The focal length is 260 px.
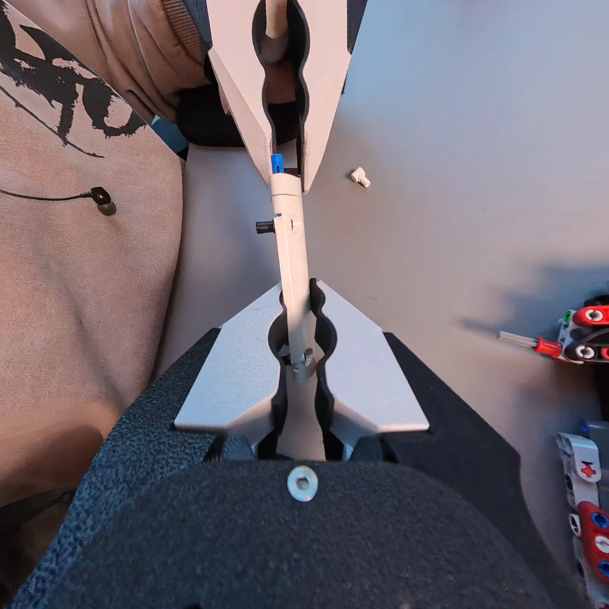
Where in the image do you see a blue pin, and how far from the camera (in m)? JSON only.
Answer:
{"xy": [277, 163], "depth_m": 0.116}

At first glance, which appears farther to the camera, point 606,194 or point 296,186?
point 606,194

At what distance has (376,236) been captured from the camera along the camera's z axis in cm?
18.2

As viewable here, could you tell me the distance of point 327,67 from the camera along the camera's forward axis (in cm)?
11.9

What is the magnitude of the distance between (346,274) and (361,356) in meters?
0.109

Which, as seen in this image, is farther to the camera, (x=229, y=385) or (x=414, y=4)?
(x=414, y=4)

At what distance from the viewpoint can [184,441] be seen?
6.0 cm

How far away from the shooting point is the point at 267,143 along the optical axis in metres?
0.121

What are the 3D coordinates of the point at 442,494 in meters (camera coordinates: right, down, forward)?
(0.026, 0.036, 0.048)

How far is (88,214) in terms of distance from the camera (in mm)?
199

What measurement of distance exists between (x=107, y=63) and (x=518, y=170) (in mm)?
364

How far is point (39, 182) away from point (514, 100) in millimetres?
322

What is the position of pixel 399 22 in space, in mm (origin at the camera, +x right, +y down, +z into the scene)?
(78, -232, 210)

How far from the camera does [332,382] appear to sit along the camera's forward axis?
7.5 cm

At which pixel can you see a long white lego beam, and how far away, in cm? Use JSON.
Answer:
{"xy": [291, 263], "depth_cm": 11.3}

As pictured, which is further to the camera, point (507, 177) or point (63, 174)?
point (63, 174)

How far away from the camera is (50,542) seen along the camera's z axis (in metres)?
0.760

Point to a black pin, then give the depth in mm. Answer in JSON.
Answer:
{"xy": [265, 227], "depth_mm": 115}

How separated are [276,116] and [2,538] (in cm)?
126.1

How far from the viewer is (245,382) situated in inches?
2.94

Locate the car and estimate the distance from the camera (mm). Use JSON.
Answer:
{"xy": [586, 336], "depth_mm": 107}
